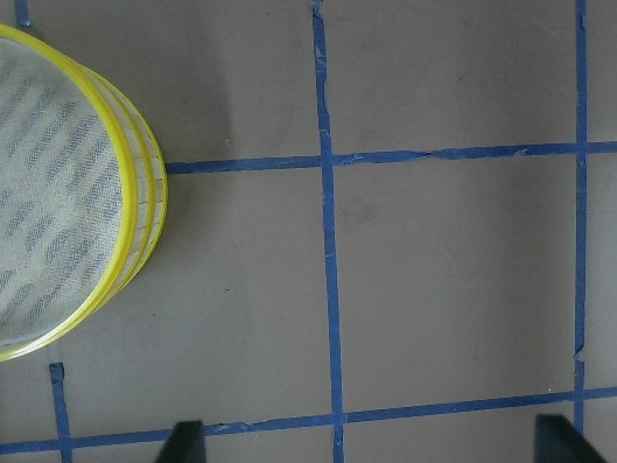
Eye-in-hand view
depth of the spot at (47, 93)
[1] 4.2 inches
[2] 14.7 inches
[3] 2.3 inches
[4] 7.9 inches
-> [2] 14.7 inches
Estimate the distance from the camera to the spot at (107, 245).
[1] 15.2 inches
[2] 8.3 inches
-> [1] 15.2 inches
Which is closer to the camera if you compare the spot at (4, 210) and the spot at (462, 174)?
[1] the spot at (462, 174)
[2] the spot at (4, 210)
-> [2] the spot at (4, 210)
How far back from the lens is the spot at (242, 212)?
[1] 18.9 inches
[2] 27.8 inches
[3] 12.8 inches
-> [1] 18.9 inches
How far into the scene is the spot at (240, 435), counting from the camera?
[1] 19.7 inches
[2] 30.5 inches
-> [1] 19.7 inches
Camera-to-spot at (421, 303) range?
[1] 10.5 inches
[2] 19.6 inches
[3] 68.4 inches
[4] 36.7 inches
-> [2] 19.6 inches
